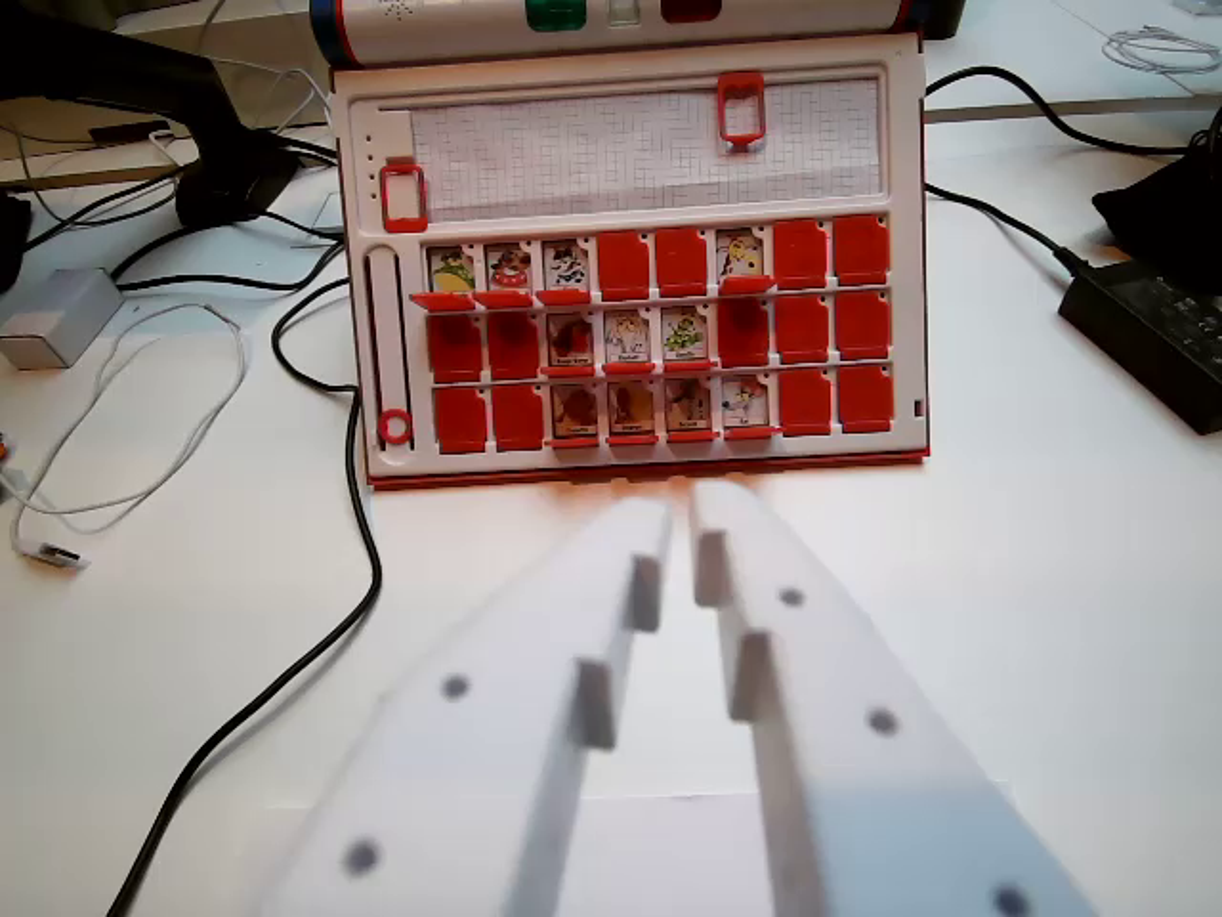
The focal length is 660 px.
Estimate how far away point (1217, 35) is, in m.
0.709
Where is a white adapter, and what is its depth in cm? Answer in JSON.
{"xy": [54, 316], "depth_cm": 45.1}
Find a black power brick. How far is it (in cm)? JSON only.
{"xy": [1148, 341], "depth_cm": 37.3}
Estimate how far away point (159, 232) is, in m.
0.573
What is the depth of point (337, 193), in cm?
59.5
